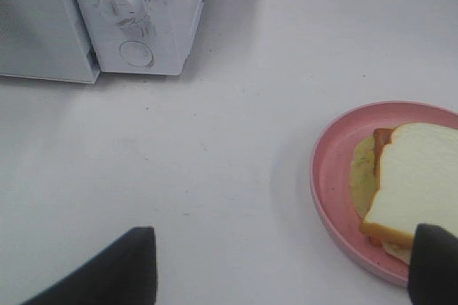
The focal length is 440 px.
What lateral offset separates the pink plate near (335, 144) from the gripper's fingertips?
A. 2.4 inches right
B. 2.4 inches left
A
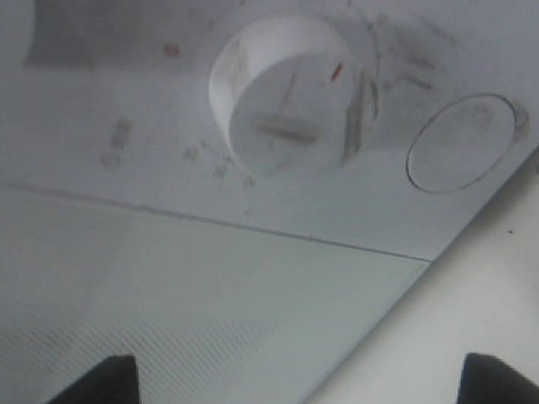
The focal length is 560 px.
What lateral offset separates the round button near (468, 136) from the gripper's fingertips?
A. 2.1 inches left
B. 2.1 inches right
B
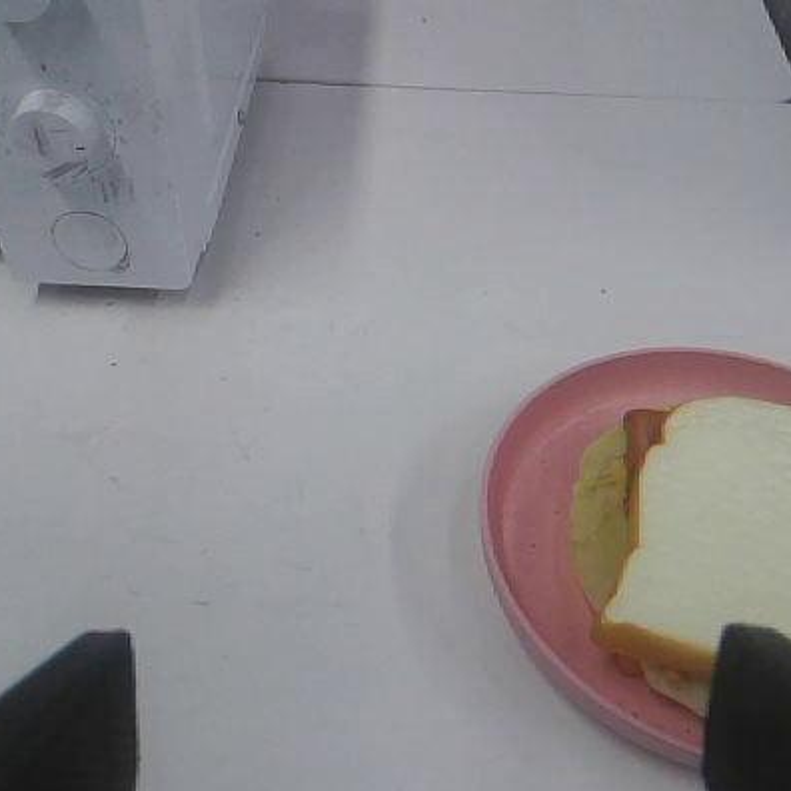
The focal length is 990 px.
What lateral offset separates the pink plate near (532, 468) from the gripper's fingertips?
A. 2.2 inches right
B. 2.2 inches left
A
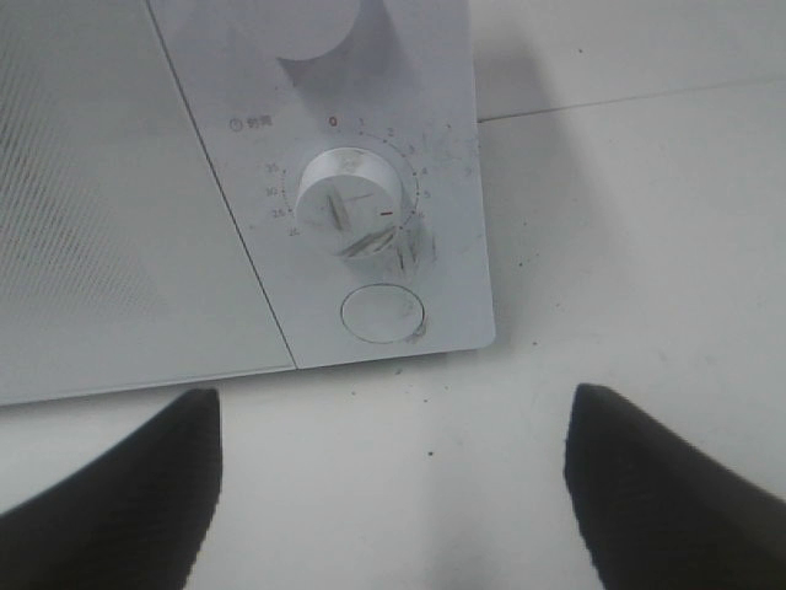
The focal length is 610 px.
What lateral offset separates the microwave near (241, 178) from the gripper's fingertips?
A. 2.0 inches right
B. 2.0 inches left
B
